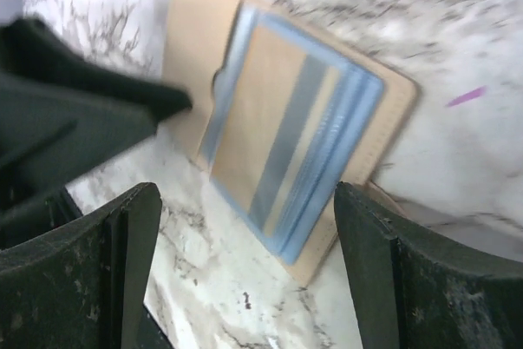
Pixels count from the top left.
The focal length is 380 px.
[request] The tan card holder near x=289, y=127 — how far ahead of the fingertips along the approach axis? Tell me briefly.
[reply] Something like 3.8 cm.
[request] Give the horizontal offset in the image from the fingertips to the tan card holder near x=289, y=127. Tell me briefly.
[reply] Just about 1.9 cm to the right.
